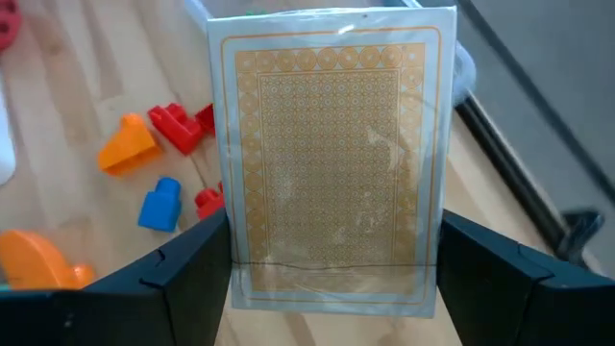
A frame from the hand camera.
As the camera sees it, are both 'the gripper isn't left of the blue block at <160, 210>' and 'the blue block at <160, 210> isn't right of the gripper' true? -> yes
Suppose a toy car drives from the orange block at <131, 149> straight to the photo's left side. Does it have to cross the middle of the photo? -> no
